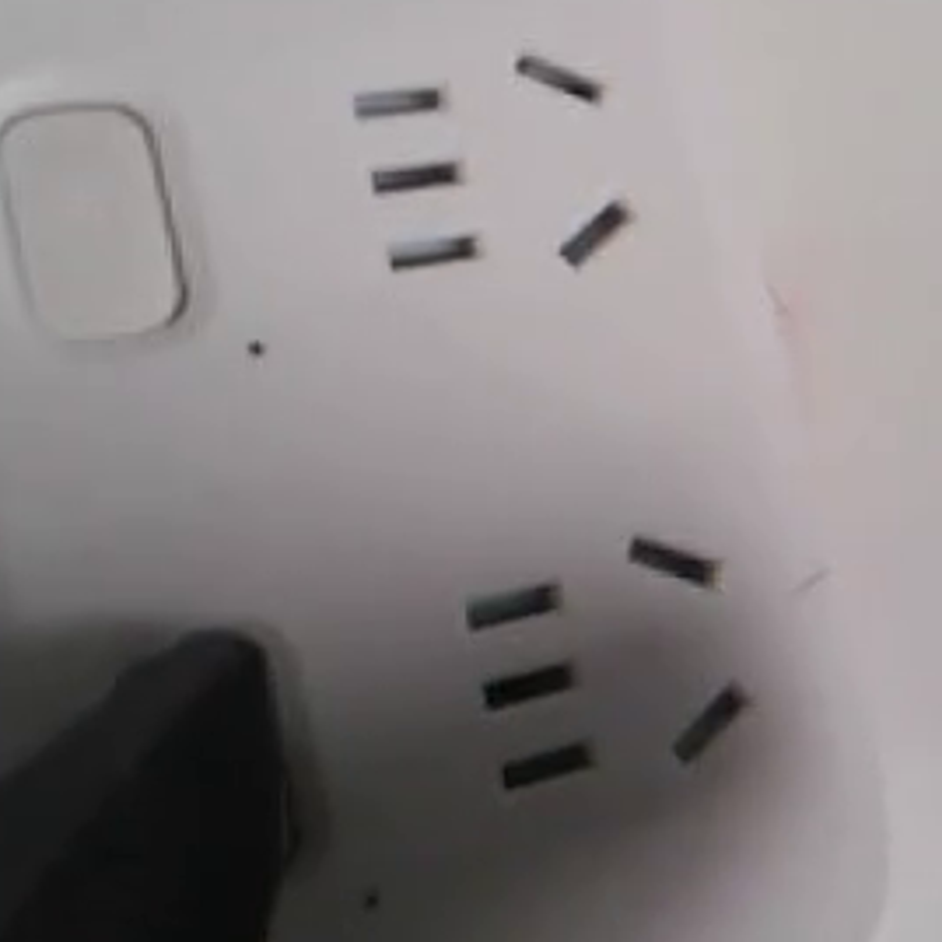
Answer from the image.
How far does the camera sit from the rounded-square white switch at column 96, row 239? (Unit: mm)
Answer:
116
